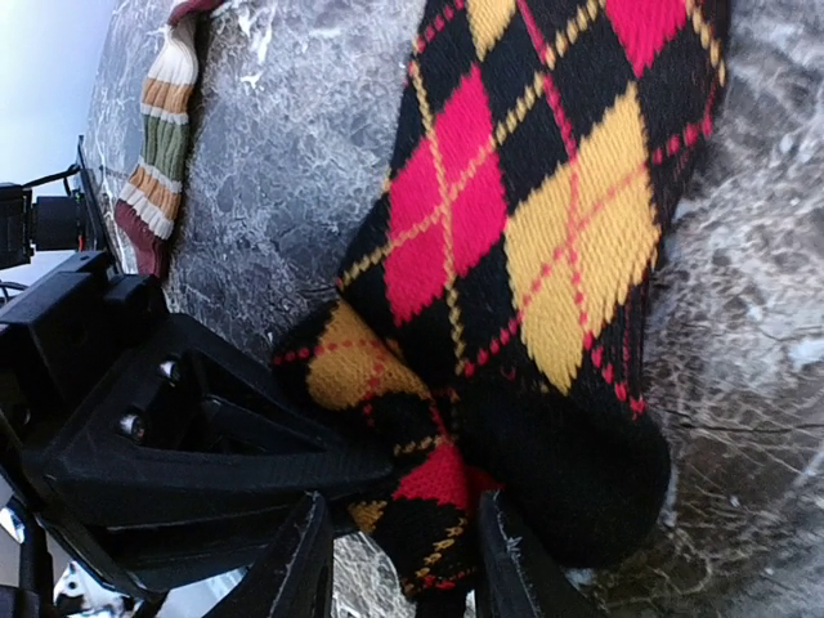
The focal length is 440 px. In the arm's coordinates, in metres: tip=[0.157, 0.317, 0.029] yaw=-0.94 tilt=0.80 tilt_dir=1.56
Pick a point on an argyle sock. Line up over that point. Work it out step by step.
Argyle sock: at (479, 341)
Where the gripper would land: (401, 532)
Error right in the image ≈ 0.013 m
Error up in the image ≈ 0.045 m
Image right, in the arm's axes = (cos(yaw), sin(yaw)) = (cos(-0.94), sin(-0.94)) = (0.590, -0.808)
Image up, in the arm's axes = (-sin(yaw), cos(yaw)) = (0.808, 0.590)
Move = error right * image right + error up * image up = 0.013 * (0.590, -0.808) + 0.045 * (0.808, 0.590) = (0.044, 0.016) m
New position = tip + move = (0.157, 0.317) + (0.044, 0.016) = (0.201, 0.333) m
Distance to move = sqrt(0.044^2 + 0.016^2) = 0.047 m
Lined up already (within 0.02 m)? 0.047 >= 0.02, so no
